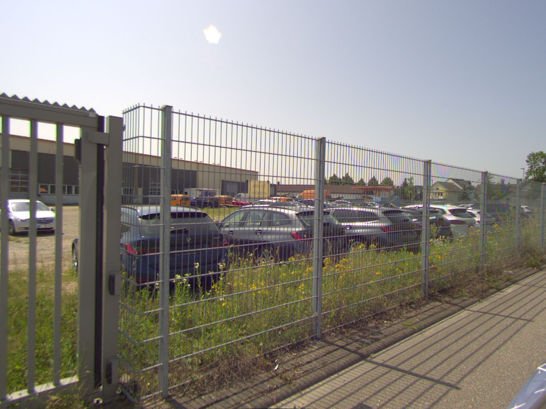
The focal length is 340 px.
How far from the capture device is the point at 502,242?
834 centimetres

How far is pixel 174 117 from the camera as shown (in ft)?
8.12

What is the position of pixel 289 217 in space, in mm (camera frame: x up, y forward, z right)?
(-123, 3261, 162)

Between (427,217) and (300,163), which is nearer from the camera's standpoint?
(300,163)

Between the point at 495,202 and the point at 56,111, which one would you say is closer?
the point at 56,111

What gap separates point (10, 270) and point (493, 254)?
11.0 m

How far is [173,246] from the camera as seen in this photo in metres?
4.87

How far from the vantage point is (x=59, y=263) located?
888 cm

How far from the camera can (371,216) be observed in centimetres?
408

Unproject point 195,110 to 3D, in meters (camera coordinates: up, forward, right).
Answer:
(0.67, 2.52, -0.58)

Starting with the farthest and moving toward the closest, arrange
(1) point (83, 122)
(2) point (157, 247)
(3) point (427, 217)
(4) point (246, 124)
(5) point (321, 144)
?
1. (3) point (427, 217)
2. (2) point (157, 247)
3. (5) point (321, 144)
4. (4) point (246, 124)
5. (1) point (83, 122)

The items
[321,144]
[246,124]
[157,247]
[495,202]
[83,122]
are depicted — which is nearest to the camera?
[83,122]

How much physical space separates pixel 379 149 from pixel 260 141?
1.89m

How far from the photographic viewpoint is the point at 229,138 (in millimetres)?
2821

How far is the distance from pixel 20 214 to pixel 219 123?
1467mm

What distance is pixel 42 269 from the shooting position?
800 cm

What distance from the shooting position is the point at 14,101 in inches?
84.3

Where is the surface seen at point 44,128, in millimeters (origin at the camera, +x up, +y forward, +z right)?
(487, 2259, -1513)

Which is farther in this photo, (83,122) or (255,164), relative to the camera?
(255,164)

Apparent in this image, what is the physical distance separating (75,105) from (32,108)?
0.26 meters

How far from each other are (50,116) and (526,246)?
10586mm

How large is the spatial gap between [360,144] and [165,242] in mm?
2908

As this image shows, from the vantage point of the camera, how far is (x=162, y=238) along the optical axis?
4793mm
